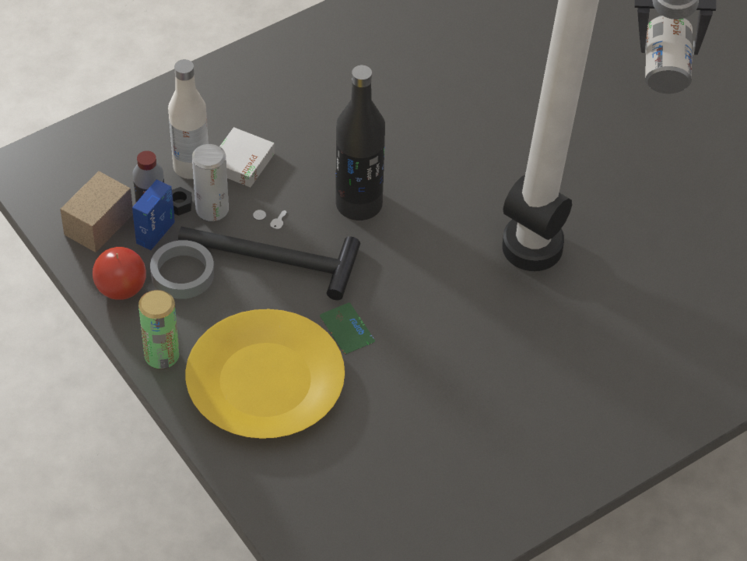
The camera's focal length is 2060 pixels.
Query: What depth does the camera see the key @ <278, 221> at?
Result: 331cm.
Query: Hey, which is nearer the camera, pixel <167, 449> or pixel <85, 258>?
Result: Pixel <85, 258>.
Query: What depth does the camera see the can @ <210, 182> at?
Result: 324cm.
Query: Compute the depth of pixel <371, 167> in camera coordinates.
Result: 323cm.
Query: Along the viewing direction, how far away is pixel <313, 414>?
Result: 306cm.
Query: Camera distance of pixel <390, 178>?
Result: 338cm.
